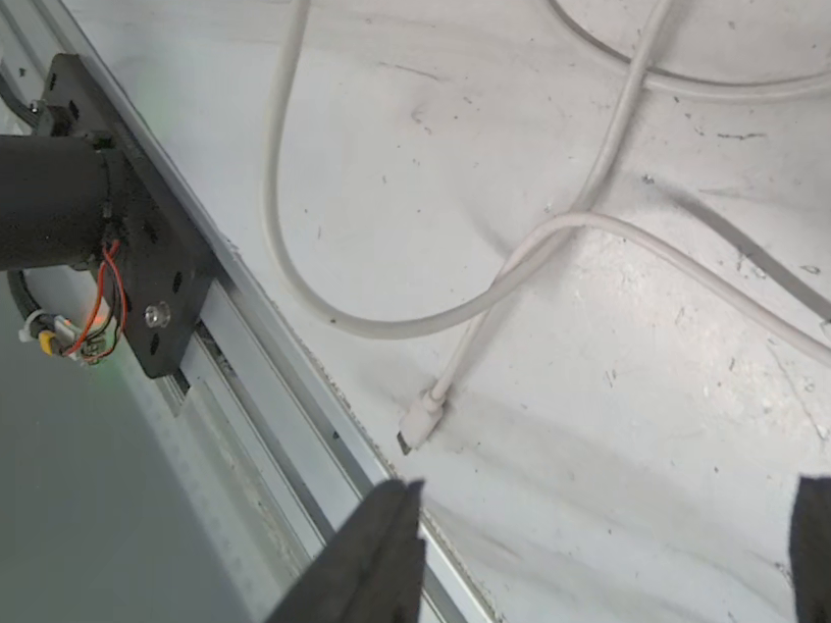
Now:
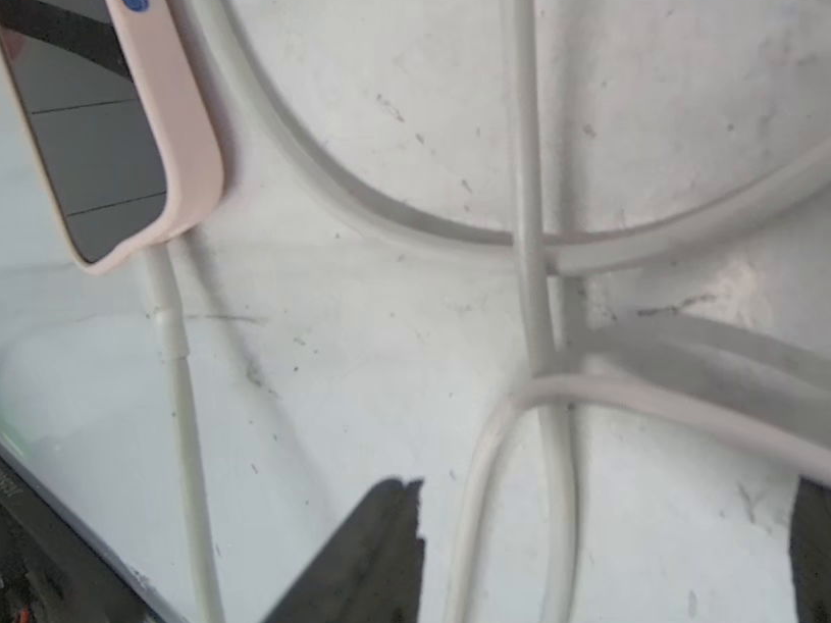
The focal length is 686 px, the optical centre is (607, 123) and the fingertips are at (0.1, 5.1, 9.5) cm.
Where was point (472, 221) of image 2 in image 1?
[631, 55]
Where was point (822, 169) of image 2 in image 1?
out of view
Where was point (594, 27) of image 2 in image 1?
out of view
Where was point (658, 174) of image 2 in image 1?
[764, 59]
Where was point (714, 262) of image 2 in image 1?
[774, 115]
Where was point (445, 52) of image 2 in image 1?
out of view
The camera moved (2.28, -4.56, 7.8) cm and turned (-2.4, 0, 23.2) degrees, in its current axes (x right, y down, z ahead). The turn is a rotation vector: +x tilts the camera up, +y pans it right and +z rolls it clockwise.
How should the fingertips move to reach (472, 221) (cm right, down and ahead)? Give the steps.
Match in image 1: (631, 55)
Lens distortion: small
Corrected for the turn = (631, 55) rotated by (2.4, 0, -23.2) degrees = (596, 23)
Parallax in y = 23 - 221 = -198 px
Pixels from centre = 23 - 123 = -100 px
Depth = (focal length · move down - pixels from centre · move ahead) / parallax = (686 · (-4.56) - (-100) · 7.8) / (-198) = (-3128.16 - (-780)) / (-198) = -2348.16 / (-198) = 11.9 cm
Right of the camera = (x - centre x) · depth / focal length = (472 - 607) · 11.9 / 686 = -2.3 cm
Down from the camera = (y - centre y) · depth / focal length = (221 - 123) · 11.9 / 686 = 1.7 cm
From the fingertips = (right, down, depth) - fingertips = (-2.3, 1.7, 11.9) - (0.1, 5.1, 9.5) = (-2.4, -3.4, 2.4) cm
Is that point where the fingertips would close? no
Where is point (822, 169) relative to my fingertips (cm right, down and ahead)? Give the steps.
Match in image 1: out of view, so can't triangulate
Depth by eye ≈ 8.9 cm
Right of the camera = (x - centre x) · depth / focal length = (822 - 607) · 8.9 / 686 = 2.8 cm
Down from the camera = (y - centre y) · depth / focal length = (169 - 123) · 8.9 / 686 = 0.6 cm
From the fingertips = (right, down, depth) - fingertips = (2.8, 0.6, 8.9) - (0.1, 5.1, 9.5) = (2.7, -4.5, -0.6) cm
Is that point where the fingertips would close? no
